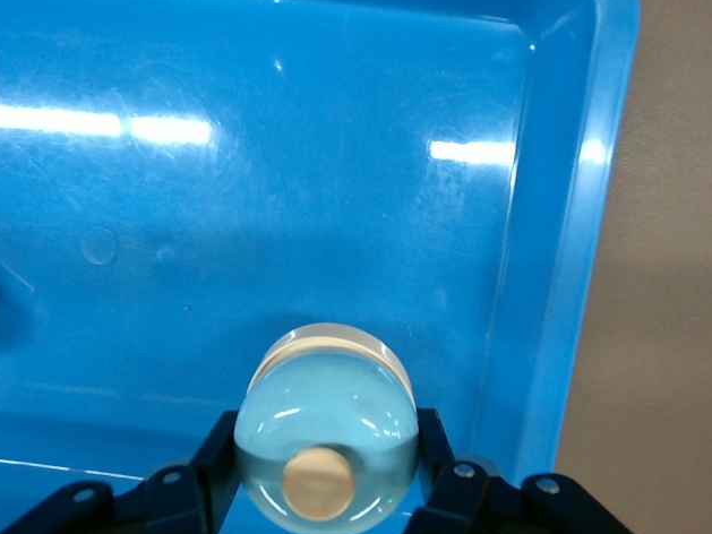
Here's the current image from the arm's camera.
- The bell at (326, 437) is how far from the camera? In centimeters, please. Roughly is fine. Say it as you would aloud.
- twelve centimetres
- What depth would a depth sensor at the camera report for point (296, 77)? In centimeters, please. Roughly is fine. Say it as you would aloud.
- eighteen centimetres
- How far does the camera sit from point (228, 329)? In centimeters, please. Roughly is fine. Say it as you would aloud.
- nineteen centimetres
